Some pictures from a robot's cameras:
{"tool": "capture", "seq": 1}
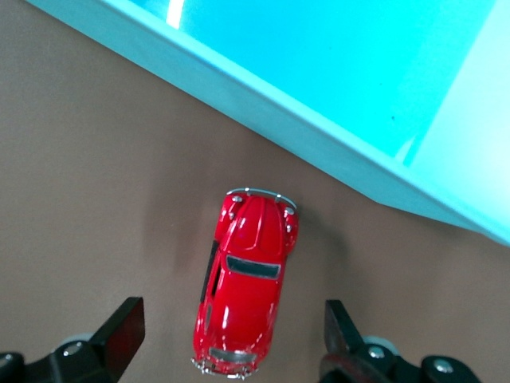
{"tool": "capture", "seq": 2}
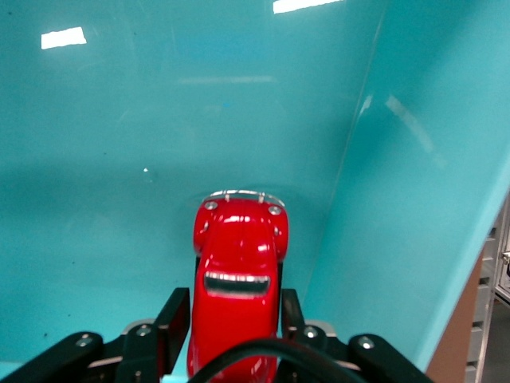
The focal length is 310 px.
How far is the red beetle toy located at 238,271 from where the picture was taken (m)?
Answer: Roughly 0.128 m from the viewpoint.
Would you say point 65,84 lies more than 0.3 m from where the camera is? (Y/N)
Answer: N
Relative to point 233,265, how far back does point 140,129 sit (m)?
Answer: My estimate is 0.039 m.
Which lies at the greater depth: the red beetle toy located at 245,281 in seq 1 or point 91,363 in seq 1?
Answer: The more distant is the red beetle toy located at 245,281 in seq 1.
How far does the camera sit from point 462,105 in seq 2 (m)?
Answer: 0.110 m, roughly.
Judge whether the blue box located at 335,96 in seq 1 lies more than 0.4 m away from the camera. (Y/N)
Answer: N
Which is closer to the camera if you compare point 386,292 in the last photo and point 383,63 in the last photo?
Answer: The nearer one is point 386,292 in the last photo.
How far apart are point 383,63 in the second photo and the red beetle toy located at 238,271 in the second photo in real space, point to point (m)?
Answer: About 0.126 m.
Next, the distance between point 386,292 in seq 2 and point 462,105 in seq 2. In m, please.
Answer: Approximately 0.082 m.
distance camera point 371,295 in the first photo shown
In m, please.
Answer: The depth is 0.198 m.
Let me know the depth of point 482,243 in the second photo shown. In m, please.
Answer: Its depth is about 0.105 m.
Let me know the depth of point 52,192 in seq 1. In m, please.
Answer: Somewhere near 0.176 m.
